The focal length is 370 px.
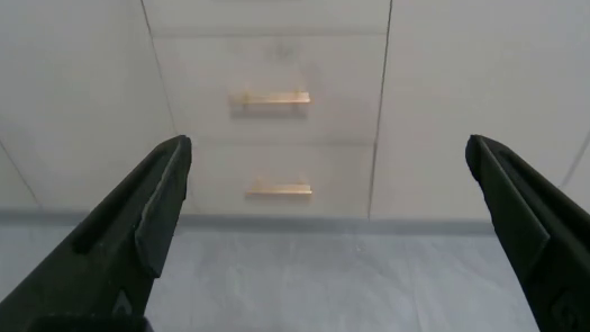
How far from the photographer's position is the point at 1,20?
2.115ft

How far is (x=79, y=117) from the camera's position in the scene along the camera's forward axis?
30.24 inches

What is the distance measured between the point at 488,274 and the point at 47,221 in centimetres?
118.4

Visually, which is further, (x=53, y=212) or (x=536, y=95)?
(x=53, y=212)

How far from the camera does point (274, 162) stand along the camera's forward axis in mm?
798

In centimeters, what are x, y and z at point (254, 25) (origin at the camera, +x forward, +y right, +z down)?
(60.9, -6.8, -23.6)

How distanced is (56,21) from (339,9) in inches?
19.40

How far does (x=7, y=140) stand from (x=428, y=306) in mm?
1017

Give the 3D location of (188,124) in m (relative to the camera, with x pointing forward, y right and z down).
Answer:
(0.749, -0.218, -0.085)

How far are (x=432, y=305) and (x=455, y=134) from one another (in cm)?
38.5

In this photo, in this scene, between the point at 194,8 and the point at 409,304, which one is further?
the point at 409,304

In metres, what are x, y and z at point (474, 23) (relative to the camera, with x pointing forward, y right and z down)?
(0.583, 0.296, -0.235)

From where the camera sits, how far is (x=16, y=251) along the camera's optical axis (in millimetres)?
1016

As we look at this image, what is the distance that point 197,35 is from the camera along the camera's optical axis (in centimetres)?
62.7

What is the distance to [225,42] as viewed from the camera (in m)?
0.63

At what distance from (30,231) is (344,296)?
0.89 meters

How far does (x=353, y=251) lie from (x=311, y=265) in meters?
0.11

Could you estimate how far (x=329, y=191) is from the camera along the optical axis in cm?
84.5

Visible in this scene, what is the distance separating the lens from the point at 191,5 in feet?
1.95

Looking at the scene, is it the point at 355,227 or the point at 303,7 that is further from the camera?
the point at 355,227

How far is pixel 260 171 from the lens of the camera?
0.82 m
